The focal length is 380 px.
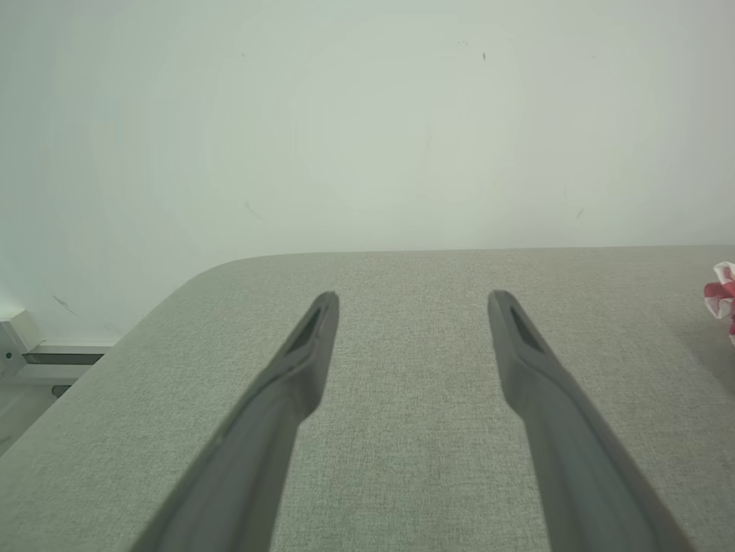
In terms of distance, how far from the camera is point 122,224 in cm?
75.8

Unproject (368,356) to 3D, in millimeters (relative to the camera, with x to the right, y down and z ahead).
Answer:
(2, 70, 319)

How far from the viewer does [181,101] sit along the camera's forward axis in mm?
648

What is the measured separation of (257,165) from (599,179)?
593 millimetres

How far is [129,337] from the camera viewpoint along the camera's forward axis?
425 millimetres

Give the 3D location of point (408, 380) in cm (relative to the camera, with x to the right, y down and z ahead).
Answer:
(3.3, 8.3, 29.1)

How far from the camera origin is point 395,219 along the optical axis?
68.5 cm

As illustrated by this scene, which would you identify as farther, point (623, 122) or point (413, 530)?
point (623, 122)

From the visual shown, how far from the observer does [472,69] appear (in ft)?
1.86

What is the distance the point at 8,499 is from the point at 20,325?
0.82 metres

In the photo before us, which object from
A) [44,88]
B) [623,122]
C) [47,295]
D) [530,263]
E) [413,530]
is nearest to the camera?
[413,530]

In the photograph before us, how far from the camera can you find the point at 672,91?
535mm

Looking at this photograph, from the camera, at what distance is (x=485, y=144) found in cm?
61.0

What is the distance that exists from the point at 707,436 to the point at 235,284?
1.583 feet

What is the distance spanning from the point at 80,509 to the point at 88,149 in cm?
67.8

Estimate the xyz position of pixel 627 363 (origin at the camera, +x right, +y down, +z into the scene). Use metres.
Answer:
(0.208, 0.070, 0.272)

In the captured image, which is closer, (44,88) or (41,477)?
(41,477)

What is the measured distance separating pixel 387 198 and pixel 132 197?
1.548 feet

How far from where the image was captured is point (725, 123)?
0.54 metres

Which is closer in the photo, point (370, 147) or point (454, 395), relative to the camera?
point (454, 395)

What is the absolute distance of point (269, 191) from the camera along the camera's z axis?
69.3 cm

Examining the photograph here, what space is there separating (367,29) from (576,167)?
402mm

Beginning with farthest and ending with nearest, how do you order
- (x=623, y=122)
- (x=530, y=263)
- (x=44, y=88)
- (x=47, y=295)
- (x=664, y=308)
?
(x=47, y=295) → (x=44, y=88) → (x=623, y=122) → (x=530, y=263) → (x=664, y=308)
